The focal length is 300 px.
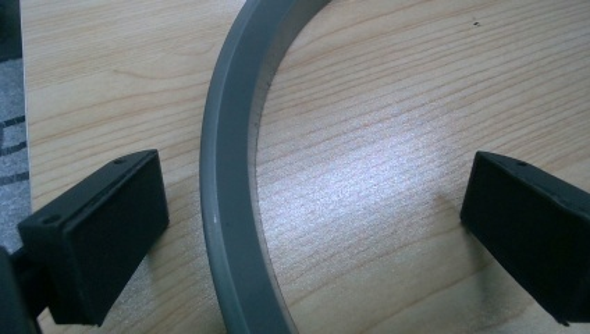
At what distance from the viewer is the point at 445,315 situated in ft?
0.281

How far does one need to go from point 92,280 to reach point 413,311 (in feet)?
0.265

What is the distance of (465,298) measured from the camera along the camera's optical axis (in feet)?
0.287

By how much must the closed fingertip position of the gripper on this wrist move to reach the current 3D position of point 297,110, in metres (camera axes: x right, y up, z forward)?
(-0.004, 0.016, 0.004)

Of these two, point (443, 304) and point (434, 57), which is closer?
point (443, 304)

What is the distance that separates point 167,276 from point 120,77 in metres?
0.079

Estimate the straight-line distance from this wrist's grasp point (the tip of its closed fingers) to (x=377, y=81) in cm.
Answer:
4.1

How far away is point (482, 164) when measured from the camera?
79 mm

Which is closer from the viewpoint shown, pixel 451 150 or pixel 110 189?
pixel 110 189

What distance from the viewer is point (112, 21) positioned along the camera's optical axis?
12.8 centimetres

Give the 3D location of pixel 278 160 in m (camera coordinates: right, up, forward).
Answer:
(-0.005, 0.002, 0.103)

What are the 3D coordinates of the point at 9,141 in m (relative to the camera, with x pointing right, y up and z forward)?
(-0.760, 0.069, 0.797)

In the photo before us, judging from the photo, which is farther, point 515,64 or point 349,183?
point 515,64

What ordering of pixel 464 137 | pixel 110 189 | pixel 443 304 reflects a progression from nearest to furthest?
pixel 110 189 → pixel 443 304 → pixel 464 137

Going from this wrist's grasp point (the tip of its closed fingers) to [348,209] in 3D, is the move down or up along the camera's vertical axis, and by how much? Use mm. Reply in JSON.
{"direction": "down", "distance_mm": 18}

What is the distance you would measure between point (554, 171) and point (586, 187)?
0.010 m

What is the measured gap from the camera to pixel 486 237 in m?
0.079

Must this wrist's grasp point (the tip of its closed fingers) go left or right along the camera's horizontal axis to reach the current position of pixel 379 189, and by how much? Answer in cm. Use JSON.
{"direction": "right", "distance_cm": 2.3}

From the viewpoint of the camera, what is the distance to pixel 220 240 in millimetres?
72

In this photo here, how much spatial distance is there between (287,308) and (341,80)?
3.26 inches

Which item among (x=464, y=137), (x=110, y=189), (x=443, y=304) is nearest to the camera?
(x=110, y=189)

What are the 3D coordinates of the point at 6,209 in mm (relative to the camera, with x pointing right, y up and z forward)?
(-700, -103, 727)

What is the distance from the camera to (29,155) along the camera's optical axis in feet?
0.336

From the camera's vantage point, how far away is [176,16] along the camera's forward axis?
0.129m

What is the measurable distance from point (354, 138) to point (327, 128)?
0.010 meters

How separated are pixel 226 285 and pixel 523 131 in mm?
115

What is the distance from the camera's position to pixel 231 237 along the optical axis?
0.073m
